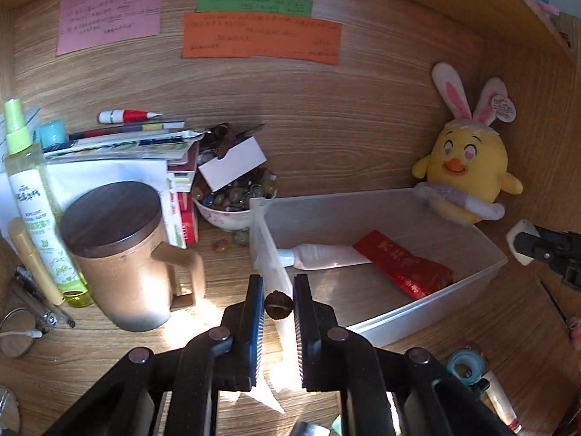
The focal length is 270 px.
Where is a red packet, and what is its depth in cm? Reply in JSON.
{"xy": [419, 276], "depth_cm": 26.1}
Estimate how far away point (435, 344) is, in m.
0.215
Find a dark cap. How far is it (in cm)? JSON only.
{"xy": [109, 220], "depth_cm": 16.1}
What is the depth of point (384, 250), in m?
0.307
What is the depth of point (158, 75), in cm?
27.0
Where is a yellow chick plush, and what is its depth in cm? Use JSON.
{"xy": [465, 170], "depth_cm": 33.3}
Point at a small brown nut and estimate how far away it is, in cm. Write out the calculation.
Pixel: (278, 304)
Edges: (268, 315), (287, 295)
Span in the image = √((287 − 268)² + (315 − 295)²) = 28 px
True span ≈ 1.3 cm
Distance from the camera = focal length × true span / span in the image = 270 × 1.3 / 28 = 12.5 cm
